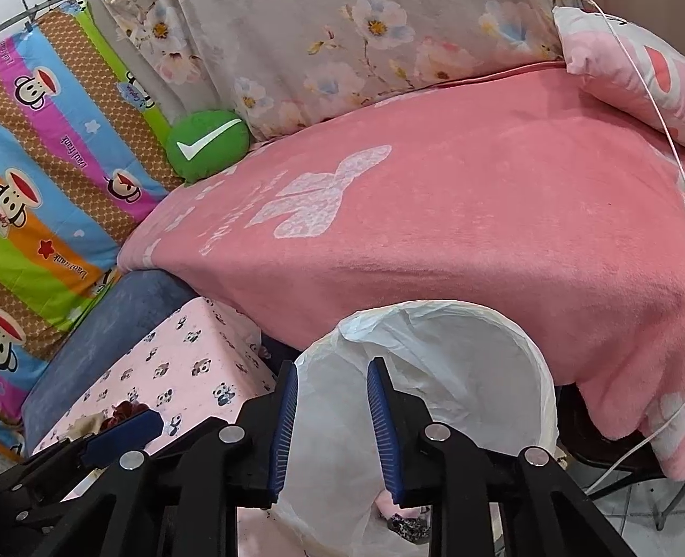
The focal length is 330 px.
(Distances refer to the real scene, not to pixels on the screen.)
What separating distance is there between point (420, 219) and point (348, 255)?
0.313ft

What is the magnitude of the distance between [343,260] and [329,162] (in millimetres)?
339

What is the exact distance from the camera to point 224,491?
0.060 m

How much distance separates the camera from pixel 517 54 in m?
0.592

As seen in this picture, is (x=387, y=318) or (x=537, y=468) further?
(x=387, y=318)

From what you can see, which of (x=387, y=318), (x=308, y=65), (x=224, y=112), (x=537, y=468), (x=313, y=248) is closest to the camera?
(x=537, y=468)

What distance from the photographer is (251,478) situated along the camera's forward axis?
0.220 feet

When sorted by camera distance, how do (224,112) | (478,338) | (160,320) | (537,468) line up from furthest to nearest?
(224,112)
(160,320)
(478,338)
(537,468)

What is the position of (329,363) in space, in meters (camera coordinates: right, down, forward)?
(-0.013, 0.087, 0.334)

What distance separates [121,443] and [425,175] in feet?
1.491

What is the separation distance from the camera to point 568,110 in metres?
0.403

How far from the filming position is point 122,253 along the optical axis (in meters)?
1.020

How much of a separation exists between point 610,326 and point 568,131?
29.7 cm

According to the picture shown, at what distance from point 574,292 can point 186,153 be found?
1.328m

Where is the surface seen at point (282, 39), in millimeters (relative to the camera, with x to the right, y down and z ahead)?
(-177, -737, 814)

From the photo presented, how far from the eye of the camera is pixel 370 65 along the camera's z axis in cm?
80.6

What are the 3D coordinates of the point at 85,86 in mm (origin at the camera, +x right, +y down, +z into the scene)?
(-949, -741, 803)

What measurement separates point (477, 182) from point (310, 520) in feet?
1.311

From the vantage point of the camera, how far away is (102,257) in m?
0.975

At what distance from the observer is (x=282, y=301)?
529mm

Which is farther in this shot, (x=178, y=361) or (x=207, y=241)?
(x=207, y=241)

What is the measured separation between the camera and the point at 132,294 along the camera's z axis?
82.3cm

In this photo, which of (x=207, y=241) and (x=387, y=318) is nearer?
(x=387, y=318)
